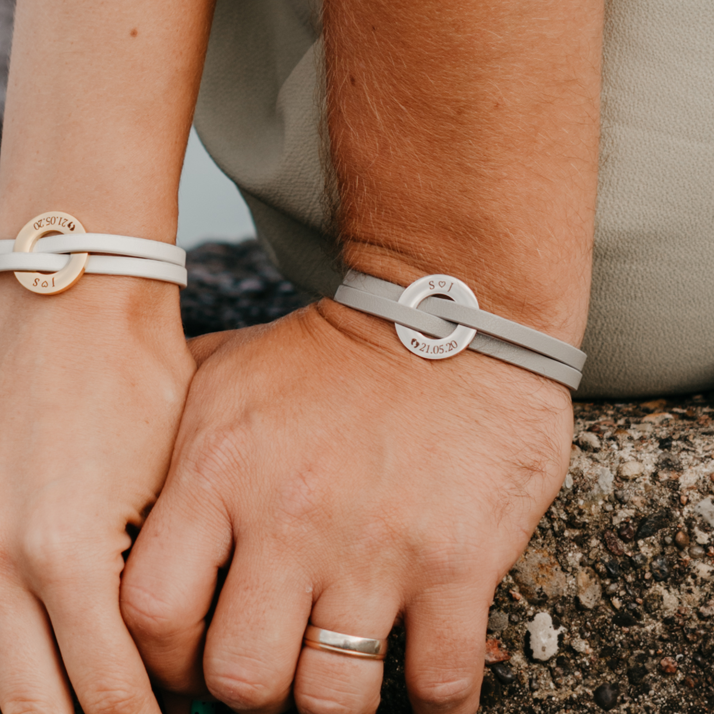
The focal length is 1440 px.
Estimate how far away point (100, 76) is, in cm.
41.2
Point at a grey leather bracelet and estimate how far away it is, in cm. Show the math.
Location: (458, 324)
Edges: (340, 284), (581, 368)
Size in pixels = √((581 - 340)² + (368 - 284)²) = 255 px
Actual size ≈ 6.9 cm
Distance from the camera = focal length · actual size / size in pixels = 1440 · 6.9 / 255 = 39.0 cm
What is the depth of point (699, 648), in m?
0.412
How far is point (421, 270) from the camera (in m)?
0.395
